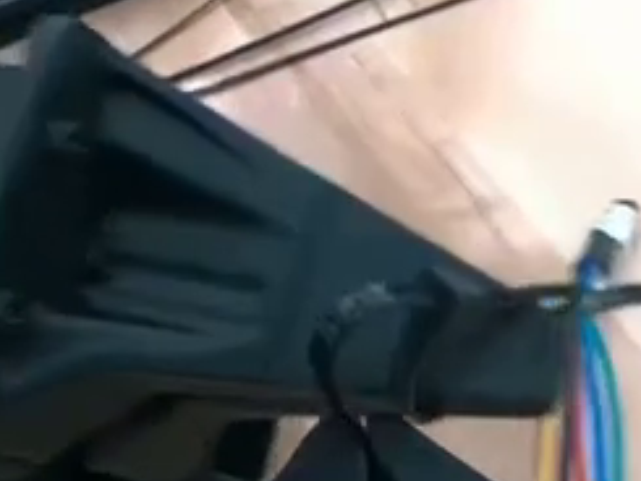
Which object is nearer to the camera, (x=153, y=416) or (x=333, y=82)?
(x=153, y=416)

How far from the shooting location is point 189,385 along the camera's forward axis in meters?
0.112

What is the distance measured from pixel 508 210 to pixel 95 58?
0.569 feet

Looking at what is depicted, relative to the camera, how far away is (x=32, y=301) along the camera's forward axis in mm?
113

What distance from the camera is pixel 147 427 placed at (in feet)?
0.399

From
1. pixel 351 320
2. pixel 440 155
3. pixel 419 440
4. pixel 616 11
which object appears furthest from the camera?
pixel 616 11

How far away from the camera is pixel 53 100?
11.5 cm

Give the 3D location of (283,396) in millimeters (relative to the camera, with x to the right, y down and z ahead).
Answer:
(-5, 22, 116)

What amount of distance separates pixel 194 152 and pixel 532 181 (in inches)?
6.92

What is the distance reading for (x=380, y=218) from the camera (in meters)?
0.122

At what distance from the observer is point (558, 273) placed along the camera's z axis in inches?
9.73

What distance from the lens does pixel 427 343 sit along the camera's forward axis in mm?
116

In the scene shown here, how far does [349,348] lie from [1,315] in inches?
1.82

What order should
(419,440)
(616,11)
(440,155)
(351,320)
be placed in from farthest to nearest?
(616,11), (440,155), (351,320), (419,440)

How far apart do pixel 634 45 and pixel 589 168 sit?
6.8 cm

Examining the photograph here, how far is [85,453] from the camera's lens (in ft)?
0.402

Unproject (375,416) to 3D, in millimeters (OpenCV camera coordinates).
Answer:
(7, 22, 104)

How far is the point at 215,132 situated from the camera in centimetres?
12.2

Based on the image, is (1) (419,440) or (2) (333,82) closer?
(1) (419,440)

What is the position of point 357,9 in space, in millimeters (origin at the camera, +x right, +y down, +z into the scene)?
(15, -99, 373)

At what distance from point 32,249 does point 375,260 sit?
0.155 ft

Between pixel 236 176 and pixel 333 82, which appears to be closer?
pixel 236 176
